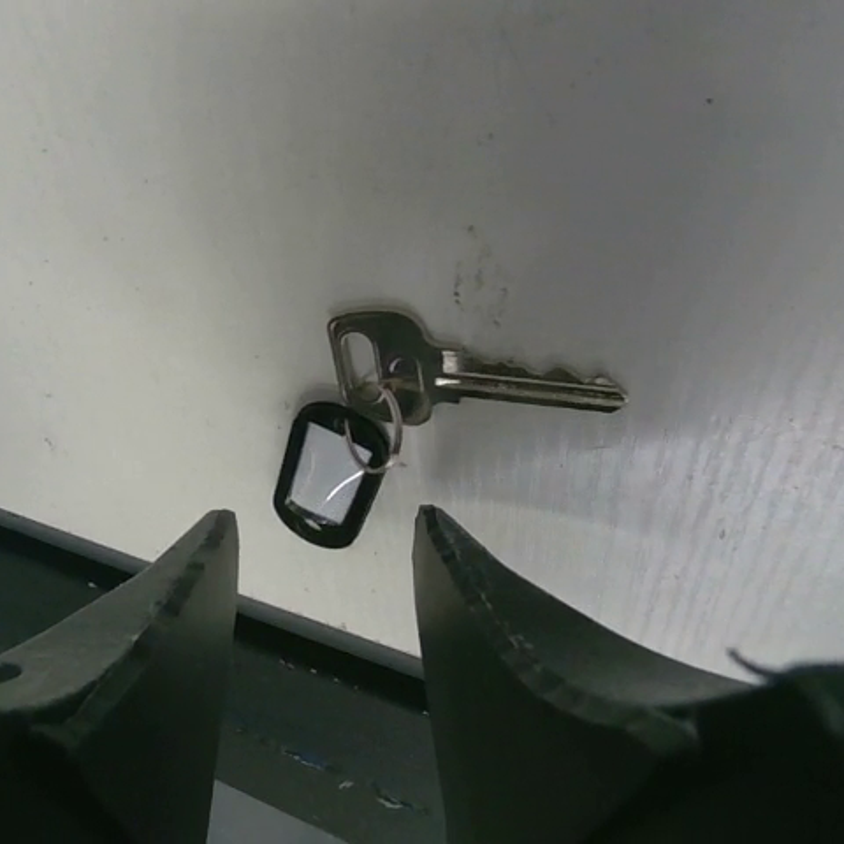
The tiny metal key at pixel (431, 377) lies roughly 3.6 cm from the fingertips.
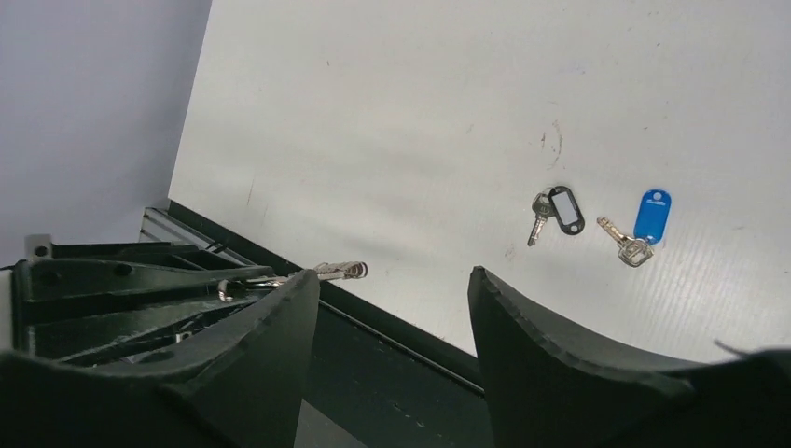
The small silver key at pixel (635, 251) lies roughly 29.0 cm from the fingertips.
